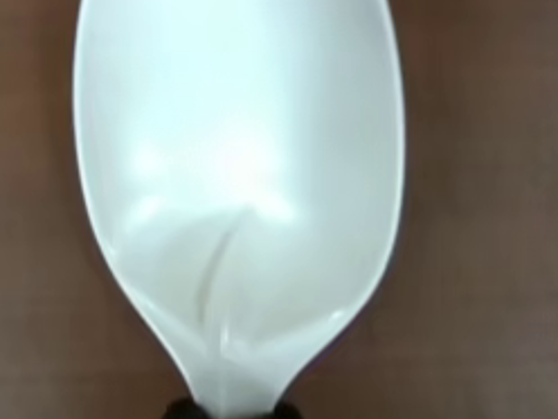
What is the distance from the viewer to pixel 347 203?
8.3 cm

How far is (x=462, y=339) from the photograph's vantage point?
9.9 centimetres

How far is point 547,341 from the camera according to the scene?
100 mm

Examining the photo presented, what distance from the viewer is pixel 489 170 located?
9.4cm

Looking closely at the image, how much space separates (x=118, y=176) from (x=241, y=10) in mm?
23

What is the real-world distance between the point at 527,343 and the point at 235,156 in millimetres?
48

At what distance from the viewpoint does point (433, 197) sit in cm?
9.4

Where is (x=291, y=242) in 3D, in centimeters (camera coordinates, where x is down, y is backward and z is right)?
(0.4, -8.3, 0.1)

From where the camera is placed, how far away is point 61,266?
0.09 m

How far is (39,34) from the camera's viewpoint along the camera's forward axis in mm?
85

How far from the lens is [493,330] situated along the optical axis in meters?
0.10

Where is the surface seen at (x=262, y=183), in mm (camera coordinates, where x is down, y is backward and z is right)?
(-3, -82, -2)

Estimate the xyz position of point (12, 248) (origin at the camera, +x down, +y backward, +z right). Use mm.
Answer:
(5, -91, -34)

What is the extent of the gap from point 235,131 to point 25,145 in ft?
0.09

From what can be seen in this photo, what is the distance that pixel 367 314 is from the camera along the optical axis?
9.7 centimetres

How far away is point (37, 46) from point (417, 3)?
0.152 feet

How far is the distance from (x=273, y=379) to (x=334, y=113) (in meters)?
0.03
